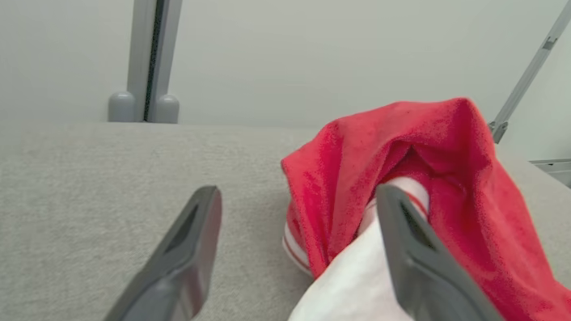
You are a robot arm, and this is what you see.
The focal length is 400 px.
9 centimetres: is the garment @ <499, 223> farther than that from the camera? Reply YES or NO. YES
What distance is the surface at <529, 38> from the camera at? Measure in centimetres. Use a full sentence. Along the camera's viewing axis, the surface at <529, 38> is 100.4 centimetres out.
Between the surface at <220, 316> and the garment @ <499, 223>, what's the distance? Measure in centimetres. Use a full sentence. A string stretched from the surface at <220, 316> to the garment @ <499, 223> would measure 13.8 centimetres.
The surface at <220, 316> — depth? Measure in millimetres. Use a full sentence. The surface at <220, 316> appears at a camera distance of 195 millimetres.
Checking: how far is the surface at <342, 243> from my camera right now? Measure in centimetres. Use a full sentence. In this image, the depth of the surface at <342, 243> is roughly 19.4 centimetres.
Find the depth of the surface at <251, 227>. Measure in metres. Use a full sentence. The camera sees the surface at <251, 227> at a depth of 0.259 metres.
